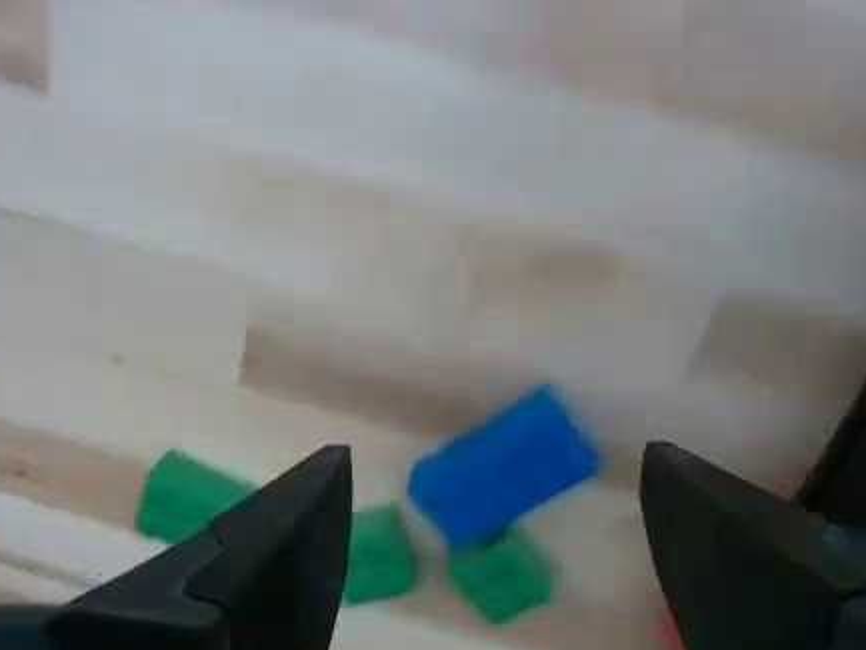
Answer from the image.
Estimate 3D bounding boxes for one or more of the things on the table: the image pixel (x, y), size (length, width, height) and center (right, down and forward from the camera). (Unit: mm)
1. blue block: [483, 481]; [63, 37, 21]; [25, 50, 235] mm
2. green block: [503, 579]; [36, 34, 16]; [27, 97, 254] mm

